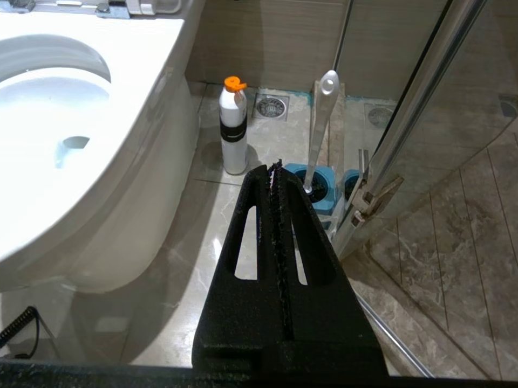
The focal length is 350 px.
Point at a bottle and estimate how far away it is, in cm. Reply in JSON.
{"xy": [232, 97], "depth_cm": 70.3}
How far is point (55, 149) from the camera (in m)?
0.663
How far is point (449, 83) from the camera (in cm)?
29.0
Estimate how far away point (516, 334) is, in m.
0.652
